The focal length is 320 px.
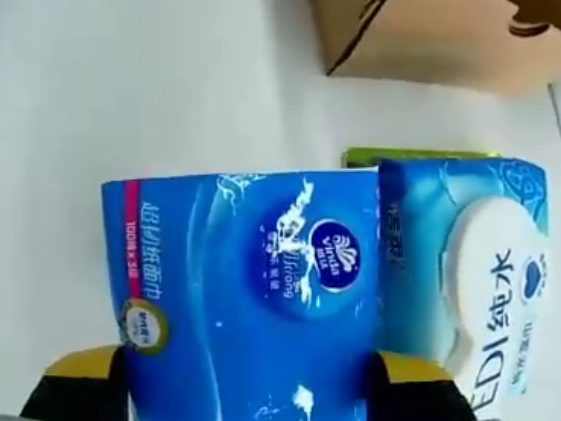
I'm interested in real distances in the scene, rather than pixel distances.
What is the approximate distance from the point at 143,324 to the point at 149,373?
0.70 inches

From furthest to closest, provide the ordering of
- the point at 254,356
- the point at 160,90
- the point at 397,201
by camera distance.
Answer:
1. the point at 160,90
2. the point at 397,201
3. the point at 254,356

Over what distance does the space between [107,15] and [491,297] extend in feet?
0.799

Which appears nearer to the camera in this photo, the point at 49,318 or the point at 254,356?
the point at 254,356

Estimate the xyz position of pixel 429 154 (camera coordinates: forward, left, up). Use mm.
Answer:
(175, -90, 33)

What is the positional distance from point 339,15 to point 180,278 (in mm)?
136

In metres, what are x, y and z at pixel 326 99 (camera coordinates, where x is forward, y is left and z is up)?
(0.166, -0.026, 0.060)

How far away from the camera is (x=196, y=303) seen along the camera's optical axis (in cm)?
8.1

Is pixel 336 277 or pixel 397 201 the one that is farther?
pixel 397 201

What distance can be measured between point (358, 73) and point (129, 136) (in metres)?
0.126

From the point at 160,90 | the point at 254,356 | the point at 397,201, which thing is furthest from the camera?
the point at 160,90

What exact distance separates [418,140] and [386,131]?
0.023 m

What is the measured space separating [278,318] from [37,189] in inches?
5.66

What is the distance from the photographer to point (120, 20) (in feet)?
0.482

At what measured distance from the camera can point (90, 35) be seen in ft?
0.470

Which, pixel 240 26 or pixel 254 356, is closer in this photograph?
pixel 254 356

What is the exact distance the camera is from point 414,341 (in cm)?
11.3

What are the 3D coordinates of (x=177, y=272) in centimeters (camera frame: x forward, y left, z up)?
(8.1, 2.7, -1.7)

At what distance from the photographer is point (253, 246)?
0.270ft

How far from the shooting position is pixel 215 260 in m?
0.081

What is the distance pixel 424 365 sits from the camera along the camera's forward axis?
0.088m

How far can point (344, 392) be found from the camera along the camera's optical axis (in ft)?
0.294

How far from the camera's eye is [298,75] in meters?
0.165
